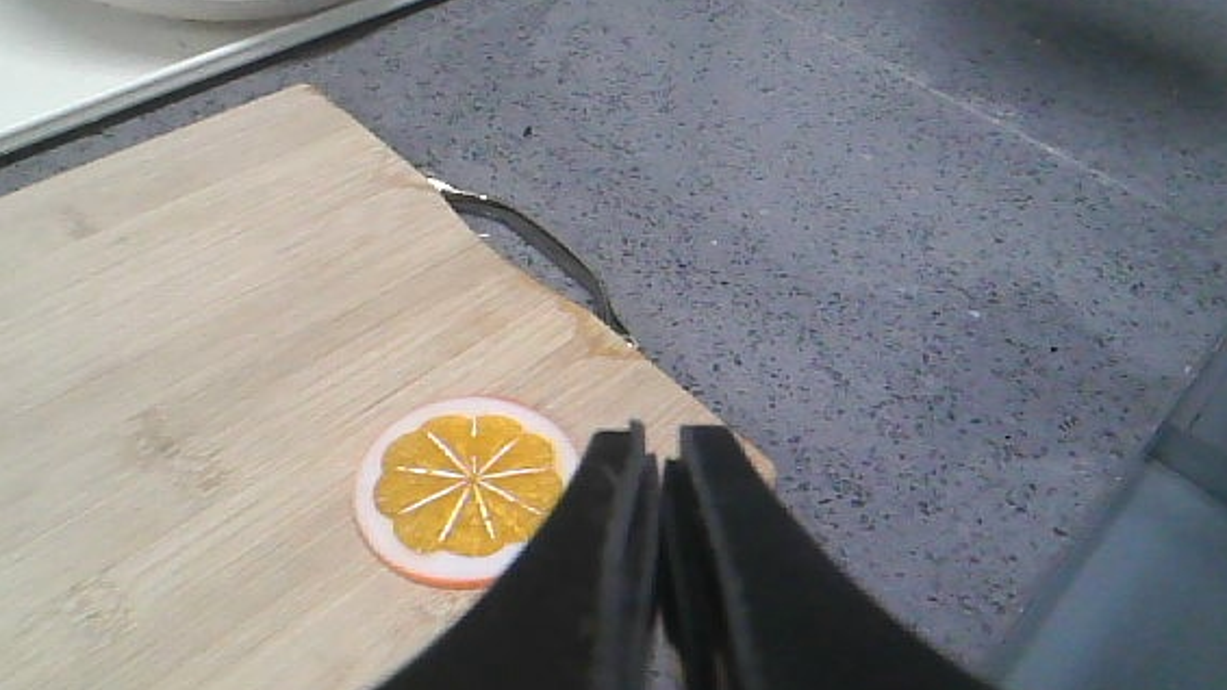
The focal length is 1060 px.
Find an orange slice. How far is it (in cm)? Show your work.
Location: (467, 474)
Endpoints: (394, 567), (517, 404)
Span in the image = sqrt((517 - 394)^2 + (567 - 404)^2) = 204 px
Actual span ≈ 5.5 cm
Distance from the camera = focal length * actual span / span in the image = 1060 * 5.5 / 204 = 28.6 cm
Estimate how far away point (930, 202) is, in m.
0.412
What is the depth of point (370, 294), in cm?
32.9
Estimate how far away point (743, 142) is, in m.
0.431
